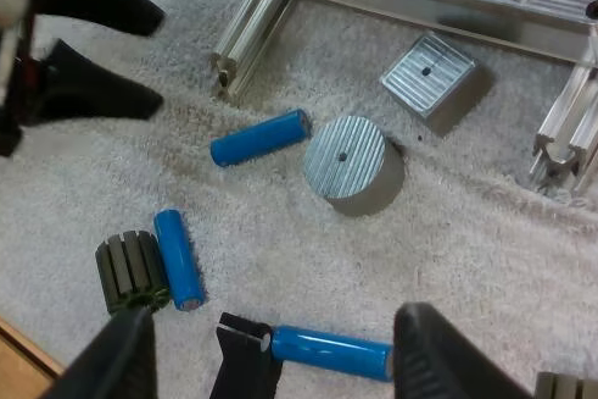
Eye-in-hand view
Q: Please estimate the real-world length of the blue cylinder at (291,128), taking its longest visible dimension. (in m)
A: Approx. 0.067 m
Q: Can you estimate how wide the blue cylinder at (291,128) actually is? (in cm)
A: Approx. 1.8 cm
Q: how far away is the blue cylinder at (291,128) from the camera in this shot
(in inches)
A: Approx. 17.8 in
